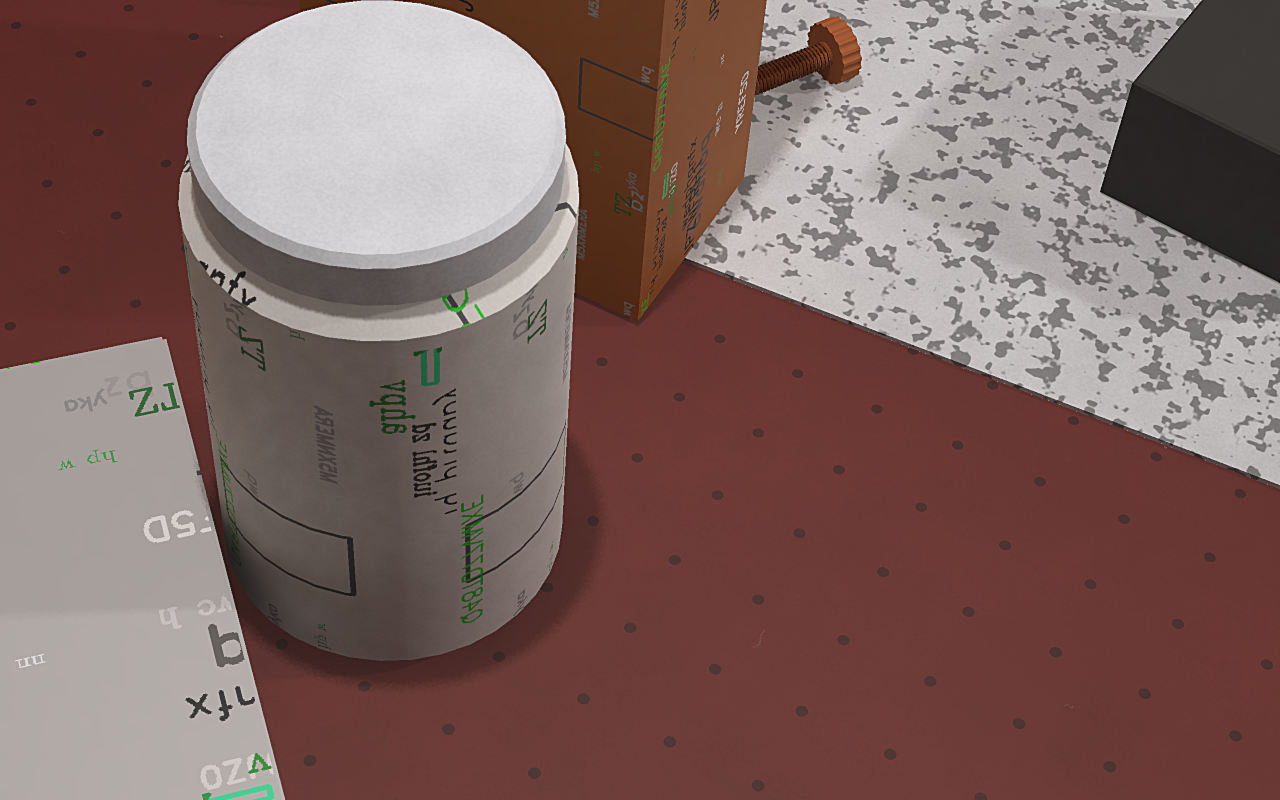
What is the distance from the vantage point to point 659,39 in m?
0.568

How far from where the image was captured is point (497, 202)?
1.566 feet

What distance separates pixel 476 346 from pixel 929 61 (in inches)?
10.88

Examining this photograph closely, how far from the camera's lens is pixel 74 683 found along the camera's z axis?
0.533 m

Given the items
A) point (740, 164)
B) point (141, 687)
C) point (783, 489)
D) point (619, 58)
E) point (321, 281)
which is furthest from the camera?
point (740, 164)

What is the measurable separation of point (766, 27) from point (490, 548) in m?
0.241

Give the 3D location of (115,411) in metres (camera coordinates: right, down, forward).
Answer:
(-0.128, 0.003, 0.582)

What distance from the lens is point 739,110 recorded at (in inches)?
25.64

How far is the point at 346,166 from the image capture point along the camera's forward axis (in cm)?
48.1

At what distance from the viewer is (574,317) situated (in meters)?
0.651

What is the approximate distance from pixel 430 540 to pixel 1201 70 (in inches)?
10.51

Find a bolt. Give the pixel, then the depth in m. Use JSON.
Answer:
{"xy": [819, 56], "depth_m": 0.701}

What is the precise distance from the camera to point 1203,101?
2.136 feet

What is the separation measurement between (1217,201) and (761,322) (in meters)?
0.133

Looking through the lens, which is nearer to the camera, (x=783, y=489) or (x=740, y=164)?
(x=783, y=489)

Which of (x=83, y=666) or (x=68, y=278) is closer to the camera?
(x=83, y=666)

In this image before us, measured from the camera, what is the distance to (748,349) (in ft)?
2.124

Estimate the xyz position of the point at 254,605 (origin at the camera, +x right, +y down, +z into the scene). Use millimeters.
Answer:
(-95, 51, 587)
